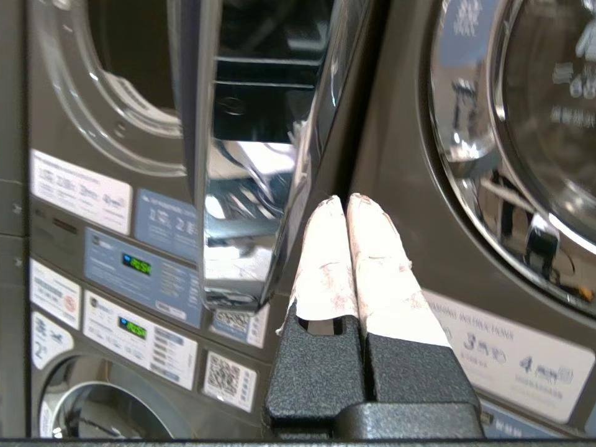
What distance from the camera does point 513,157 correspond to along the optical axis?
1.361 feet

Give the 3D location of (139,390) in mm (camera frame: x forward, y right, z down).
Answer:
(810, -316, 333)

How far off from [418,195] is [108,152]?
0.544 meters

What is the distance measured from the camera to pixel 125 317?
2.528 ft

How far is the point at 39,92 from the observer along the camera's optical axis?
774mm

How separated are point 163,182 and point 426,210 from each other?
0.425 metres

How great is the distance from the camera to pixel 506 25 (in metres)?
0.399

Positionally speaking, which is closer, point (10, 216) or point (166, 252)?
point (166, 252)

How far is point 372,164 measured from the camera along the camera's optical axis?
511 mm

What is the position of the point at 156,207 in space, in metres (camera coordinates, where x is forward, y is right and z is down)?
(0.686, -0.237, -0.028)

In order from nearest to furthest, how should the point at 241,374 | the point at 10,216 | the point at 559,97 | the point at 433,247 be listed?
1. the point at 559,97
2. the point at 433,247
3. the point at 241,374
4. the point at 10,216

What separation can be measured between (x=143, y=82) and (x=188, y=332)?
448mm

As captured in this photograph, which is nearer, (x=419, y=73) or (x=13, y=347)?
(x=419, y=73)

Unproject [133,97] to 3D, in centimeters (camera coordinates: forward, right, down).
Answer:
(72.7, -29.2, -22.5)

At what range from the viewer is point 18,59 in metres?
0.832

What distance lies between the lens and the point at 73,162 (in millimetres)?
756

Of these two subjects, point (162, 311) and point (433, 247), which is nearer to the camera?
point (433, 247)

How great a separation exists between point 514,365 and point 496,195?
0.650 feet

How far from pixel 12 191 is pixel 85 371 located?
1.411 feet

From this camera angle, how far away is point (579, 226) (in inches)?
15.58

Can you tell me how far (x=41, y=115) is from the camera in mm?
779

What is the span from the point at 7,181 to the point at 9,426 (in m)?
0.683

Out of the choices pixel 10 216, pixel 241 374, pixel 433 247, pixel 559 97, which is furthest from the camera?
pixel 10 216
